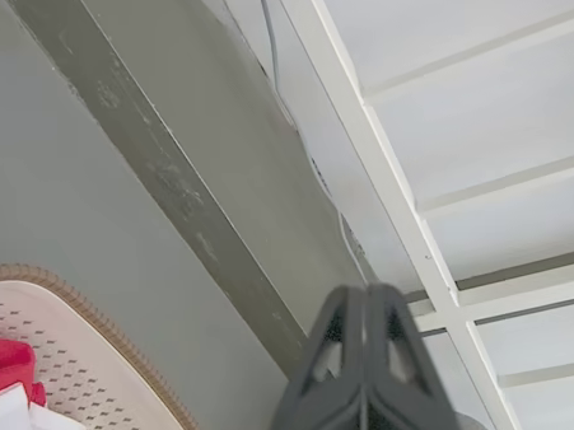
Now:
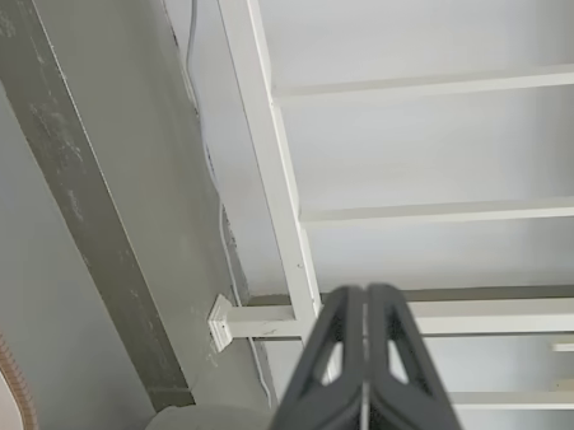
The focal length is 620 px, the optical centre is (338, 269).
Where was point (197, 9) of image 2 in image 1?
[275, 34]
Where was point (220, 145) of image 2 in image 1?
[325, 158]
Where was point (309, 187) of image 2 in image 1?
[421, 177]
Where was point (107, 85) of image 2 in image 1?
[208, 128]
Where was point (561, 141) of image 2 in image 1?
out of view
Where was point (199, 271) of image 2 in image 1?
[331, 283]
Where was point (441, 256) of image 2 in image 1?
[573, 214]
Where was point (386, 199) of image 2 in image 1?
[501, 169]
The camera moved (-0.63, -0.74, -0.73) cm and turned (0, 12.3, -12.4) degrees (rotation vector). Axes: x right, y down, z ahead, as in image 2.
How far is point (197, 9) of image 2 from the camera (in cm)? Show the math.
Match in image 1: (275, 34)
Lens distortion: small
Without the rotation = (275, 34) rotated by (0, -12.3, 12.4) degrees = (192, 2)
Parallax in y = 2 − 9 = -7 px, too small to triangulate
Estimated depth ≈ 95.6 cm
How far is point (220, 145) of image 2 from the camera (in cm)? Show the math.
Match in image 1: (325, 158)
Lens distortion: small
Without the rotation = (325, 158) rotated by (0, -12.3, 12.4) degrees = (215, 141)
Parallax in x = 215 − 220 = -5 px, too small to triangulate
Estimated depth ≈ 109.7 cm
